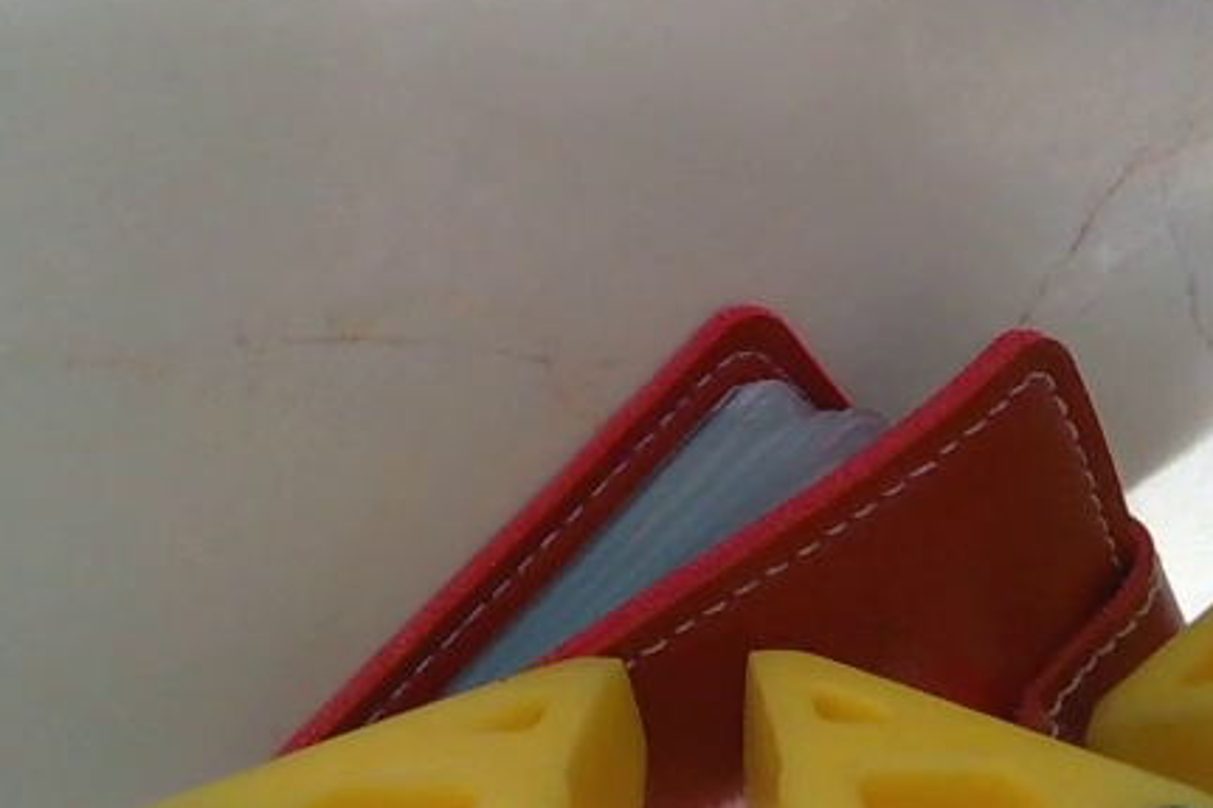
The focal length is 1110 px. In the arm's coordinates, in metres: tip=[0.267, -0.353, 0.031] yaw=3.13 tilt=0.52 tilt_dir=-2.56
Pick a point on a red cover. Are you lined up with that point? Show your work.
Red cover: pixel (935, 522)
Where the gripper would land: (672, 706)
Offset right in the image ~ 0.025 m
Offset up in the image ~ 0.013 m
Image right, in the arm's axes = (cos(yaw), sin(yaw)) = (cos(3.13), sin(3.13)) = (-1.000, 0.012)
Image up, in the arm's axes = (-sin(yaw), cos(yaw)) = (-0.012, -1.000)
Move = offset right * image right + offset up * image up = 0.025 * (-1.000, 0.012) + 0.013 * (-0.012, -1.000) = (-0.025, -0.013) m
New position = tip + move = (0.267, -0.353) + (-0.025, -0.013) = (0.242, -0.366) m
Distance to move = sqrt((-0.025)**2 + (-0.013)**2) = 0.028 m
Lined up (within 0.02 m)? 0.028 >= 0.02, so no
